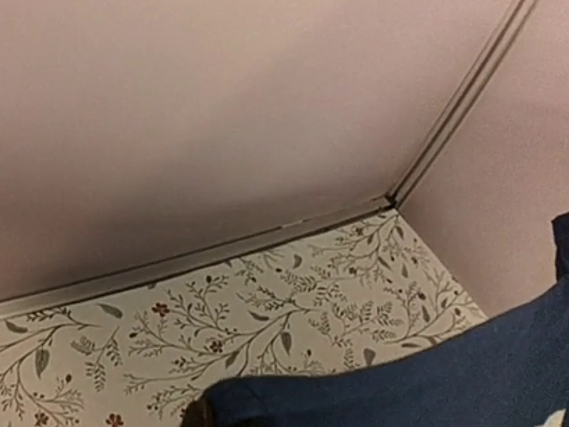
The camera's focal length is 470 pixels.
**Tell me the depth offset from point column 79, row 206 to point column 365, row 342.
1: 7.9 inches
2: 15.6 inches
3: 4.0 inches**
1

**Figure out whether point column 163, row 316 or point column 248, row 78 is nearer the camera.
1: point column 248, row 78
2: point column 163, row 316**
1

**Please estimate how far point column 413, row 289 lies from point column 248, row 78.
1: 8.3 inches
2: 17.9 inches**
2

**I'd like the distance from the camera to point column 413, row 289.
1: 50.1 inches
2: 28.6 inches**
2

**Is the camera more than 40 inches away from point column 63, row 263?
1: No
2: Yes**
1

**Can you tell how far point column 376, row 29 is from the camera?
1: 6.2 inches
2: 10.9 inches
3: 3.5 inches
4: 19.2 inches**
4

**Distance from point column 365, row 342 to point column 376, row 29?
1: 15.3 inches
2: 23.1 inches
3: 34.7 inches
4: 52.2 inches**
1

